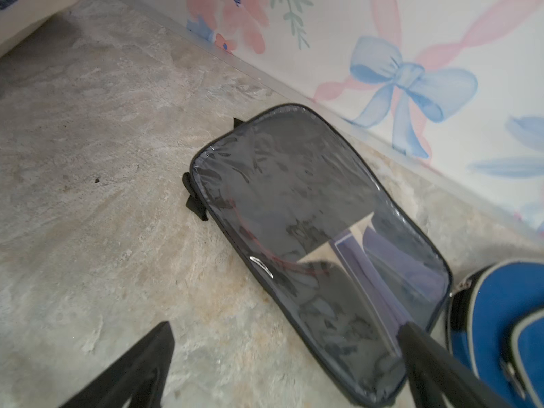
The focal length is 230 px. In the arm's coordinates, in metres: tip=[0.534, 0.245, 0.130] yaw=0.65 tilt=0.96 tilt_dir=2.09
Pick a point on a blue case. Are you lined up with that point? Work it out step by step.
Blue case: at (543, 342)
Where the gripper would land if lowered vertically: (269, 334)
Error right in the picture ≈ 0.238 m
Error up in the picture ≈ -0.003 m
Picture right, in the arm's axes = (cos(yaw), sin(yaw)) = (cos(0.65), sin(0.65)) = (0.796, 0.605)
Picture up, in the arm's axes = (-sin(yaw), cos(yaw)) = (-0.605, 0.796)
Move = error right · picture right + error up · picture up = 0.238 · (0.796, 0.605) + (-0.003) · (-0.605, 0.796) = (0.191, 0.142) m
New position = tip + move = (0.534, 0.245) + (0.191, 0.142) = (0.725, 0.387) m
Length of the move = √(0.191² + 0.142²) = 0.238 m
Lined up (within 0.02 m)? 0.238 ≥ 0.02, so no
